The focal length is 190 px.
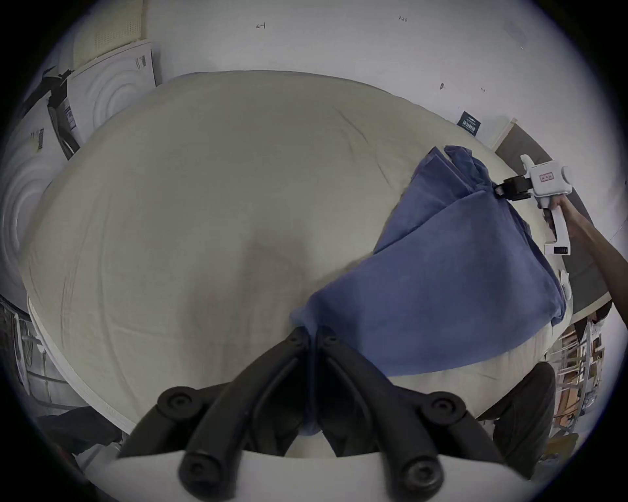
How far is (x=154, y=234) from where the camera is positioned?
131 mm

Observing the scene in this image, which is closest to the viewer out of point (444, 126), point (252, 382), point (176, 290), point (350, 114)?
point (252, 382)

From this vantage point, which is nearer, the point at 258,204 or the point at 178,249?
the point at 178,249

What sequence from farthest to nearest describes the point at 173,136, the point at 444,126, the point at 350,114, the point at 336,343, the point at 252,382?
the point at 444,126 → the point at 350,114 → the point at 173,136 → the point at 336,343 → the point at 252,382

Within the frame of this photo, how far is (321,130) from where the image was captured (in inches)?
9.74

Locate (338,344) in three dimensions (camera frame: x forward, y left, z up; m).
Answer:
(0.089, -0.012, -0.048)

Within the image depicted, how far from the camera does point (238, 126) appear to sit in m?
0.226

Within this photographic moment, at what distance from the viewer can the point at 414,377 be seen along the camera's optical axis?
14.0 centimetres

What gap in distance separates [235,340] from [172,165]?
21.6 centimetres

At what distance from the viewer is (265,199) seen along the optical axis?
165 mm

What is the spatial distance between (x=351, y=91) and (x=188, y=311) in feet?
2.416

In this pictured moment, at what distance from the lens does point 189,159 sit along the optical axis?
0.586 ft

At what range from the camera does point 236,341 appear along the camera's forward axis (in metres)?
0.111

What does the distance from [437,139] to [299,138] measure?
0.423 meters

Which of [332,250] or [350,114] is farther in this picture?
[350,114]

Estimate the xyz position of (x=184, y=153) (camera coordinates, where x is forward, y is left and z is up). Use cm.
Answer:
(18.3, 17.1, 13.0)

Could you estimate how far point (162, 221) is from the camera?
0.137 m

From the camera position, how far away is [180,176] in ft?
0.539

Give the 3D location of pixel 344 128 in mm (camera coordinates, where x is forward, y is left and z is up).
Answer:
(265, -51, 207)

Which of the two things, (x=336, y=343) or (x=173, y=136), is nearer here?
(x=336, y=343)

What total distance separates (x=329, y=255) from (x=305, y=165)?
113mm

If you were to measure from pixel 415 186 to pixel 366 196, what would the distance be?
89mm

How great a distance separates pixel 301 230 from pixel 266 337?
0.088 meters
